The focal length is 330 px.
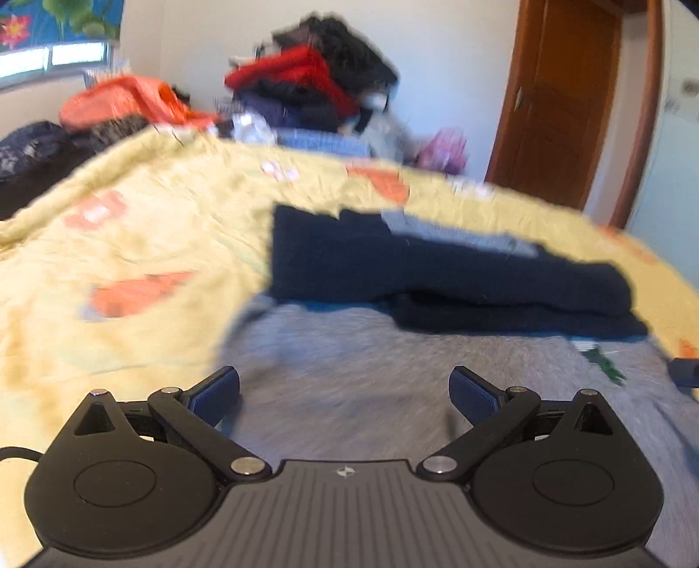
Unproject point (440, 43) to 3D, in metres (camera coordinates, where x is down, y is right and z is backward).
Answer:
(-1.694, 0.663, -1.671)

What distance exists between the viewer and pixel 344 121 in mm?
1629

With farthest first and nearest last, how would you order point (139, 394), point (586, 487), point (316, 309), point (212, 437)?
point (316, 309)
point (139, 394)
point (212, 437)
point (586, 487)

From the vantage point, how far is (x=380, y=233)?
0.340 meters

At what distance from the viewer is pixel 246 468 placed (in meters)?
0.058

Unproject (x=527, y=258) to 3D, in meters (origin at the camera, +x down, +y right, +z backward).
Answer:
(-0.038, 0.208, -0.326)

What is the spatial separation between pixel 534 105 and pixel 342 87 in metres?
1.391

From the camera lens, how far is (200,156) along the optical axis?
0.505 m

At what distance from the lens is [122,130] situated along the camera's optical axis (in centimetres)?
51.5

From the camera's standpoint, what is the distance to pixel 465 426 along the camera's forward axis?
0.162m

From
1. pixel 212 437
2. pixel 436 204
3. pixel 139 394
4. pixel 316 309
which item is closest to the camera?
pixel 212 437

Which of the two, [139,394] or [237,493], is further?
[139,394]

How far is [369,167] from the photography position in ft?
1.834

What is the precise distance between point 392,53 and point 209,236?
2.203 meters

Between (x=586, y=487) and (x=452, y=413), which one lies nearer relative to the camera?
(x=586, y=487)

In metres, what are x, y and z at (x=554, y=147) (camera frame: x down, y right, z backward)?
(-1.062, 1.551, -1.859)

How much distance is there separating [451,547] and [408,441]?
0.122 meters

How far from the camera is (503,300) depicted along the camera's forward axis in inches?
9.96

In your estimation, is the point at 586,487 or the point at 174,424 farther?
the point at 174,424

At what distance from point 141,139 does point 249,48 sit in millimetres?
2084

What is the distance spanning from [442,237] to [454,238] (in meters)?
0.018

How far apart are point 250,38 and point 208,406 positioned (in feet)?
8.543

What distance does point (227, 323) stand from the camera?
0.672ft
